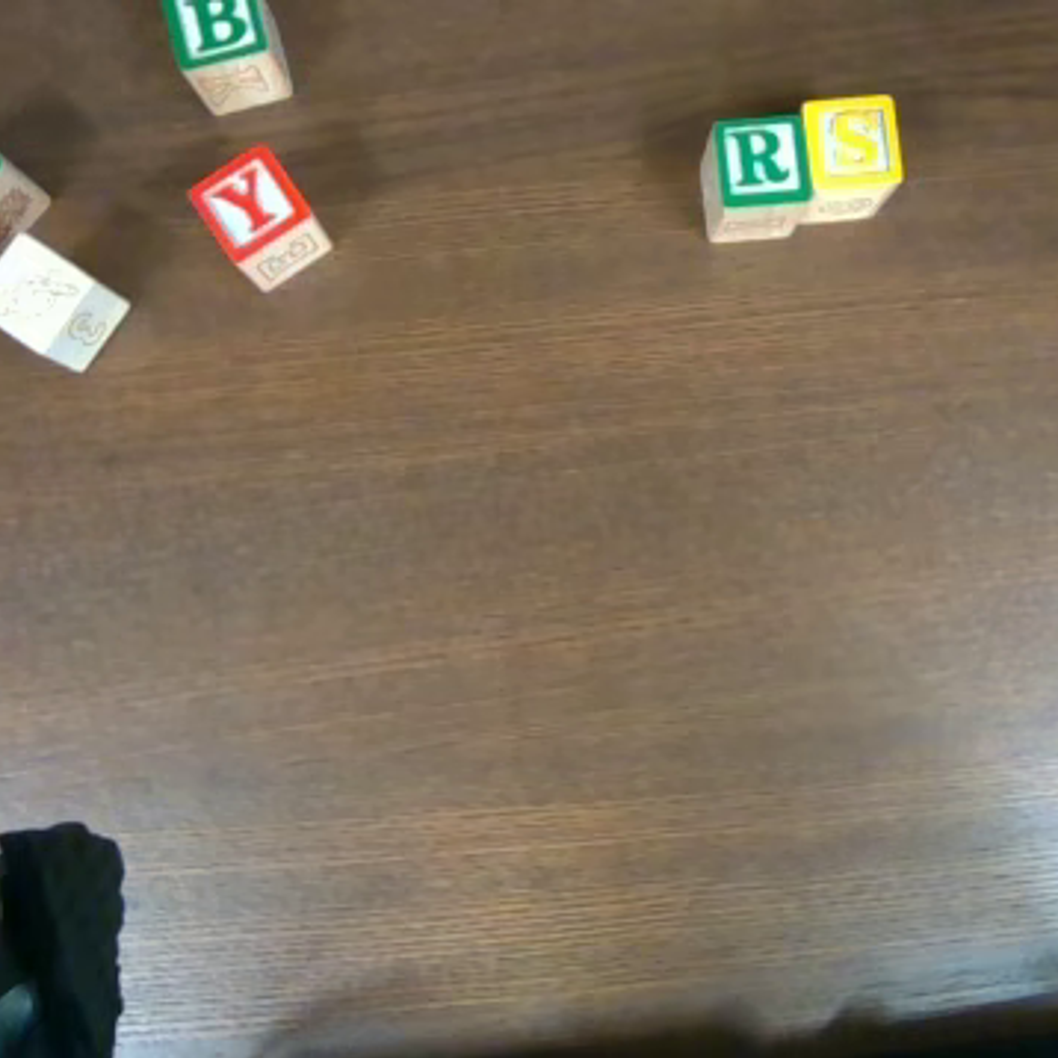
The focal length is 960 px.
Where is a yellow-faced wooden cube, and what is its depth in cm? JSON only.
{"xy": [852, 137], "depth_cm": 31.3}
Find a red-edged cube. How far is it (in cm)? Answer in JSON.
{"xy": [249, 202], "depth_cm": 30.7}
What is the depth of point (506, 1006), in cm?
32.3
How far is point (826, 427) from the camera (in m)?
0.339
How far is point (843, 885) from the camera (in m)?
0.329
